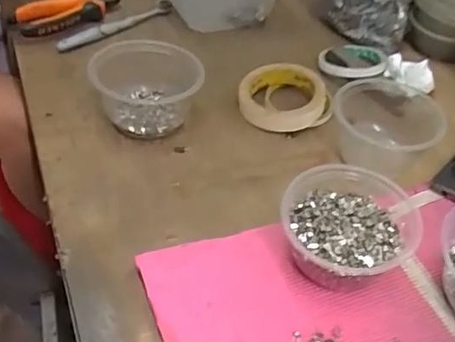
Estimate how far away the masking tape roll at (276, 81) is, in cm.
63.0
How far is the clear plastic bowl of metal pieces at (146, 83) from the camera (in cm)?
58.2
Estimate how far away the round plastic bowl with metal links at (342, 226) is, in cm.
47.2
